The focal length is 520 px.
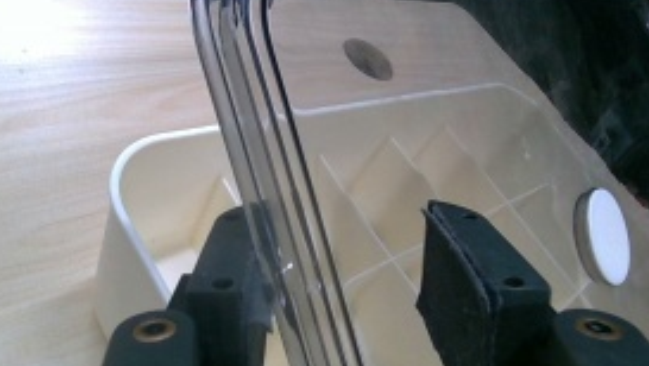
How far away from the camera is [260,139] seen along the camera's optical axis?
9.1 cm

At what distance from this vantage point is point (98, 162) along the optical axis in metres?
0.247

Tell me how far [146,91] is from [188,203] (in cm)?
10.8

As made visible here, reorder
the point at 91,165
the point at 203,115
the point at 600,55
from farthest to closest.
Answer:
the point at 203,115, the point at 600,55, the point at 91,165

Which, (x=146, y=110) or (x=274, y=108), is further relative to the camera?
(x=146, y=110)

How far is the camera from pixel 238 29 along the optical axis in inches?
3.75

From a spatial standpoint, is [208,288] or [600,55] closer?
[208,288]

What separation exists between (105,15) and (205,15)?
256mm

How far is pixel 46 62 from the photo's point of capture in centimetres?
26.8

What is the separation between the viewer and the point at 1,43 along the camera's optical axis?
10.28 inches

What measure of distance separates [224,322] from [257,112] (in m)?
0.037

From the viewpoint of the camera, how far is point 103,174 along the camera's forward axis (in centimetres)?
24.4

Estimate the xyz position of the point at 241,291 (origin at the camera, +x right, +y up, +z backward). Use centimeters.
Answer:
(-1.3, -1.6, -7.6)

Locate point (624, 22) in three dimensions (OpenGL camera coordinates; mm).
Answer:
(155, 83, -280)

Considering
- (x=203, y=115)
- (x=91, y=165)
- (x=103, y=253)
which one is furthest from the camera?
(x=203, y=115)

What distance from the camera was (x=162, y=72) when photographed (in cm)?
30.9

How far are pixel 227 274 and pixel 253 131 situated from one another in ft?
0.085

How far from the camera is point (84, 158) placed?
24.4 centimetres

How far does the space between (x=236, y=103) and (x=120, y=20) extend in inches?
10.45

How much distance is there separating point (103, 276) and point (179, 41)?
199 millimetres

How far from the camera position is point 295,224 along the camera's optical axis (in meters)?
0.086

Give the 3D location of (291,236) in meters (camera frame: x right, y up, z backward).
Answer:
(-0.006, -0.009, -0.086)

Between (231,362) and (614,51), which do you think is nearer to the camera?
(231,362)
